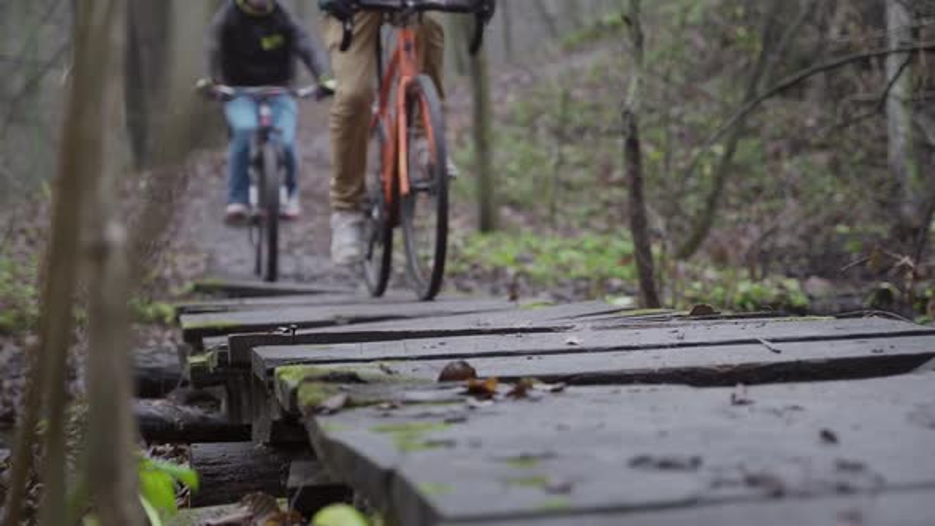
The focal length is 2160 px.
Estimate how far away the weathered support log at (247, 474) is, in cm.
662.5
